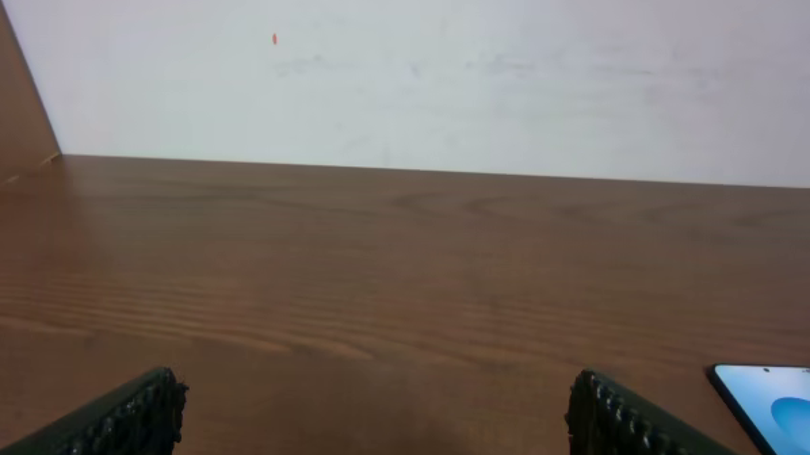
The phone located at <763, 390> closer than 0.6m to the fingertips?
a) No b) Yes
b) Yes
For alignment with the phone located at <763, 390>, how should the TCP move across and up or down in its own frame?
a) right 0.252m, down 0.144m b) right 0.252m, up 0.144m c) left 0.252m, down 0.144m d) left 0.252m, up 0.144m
a) right 0.252m, down 0.144m
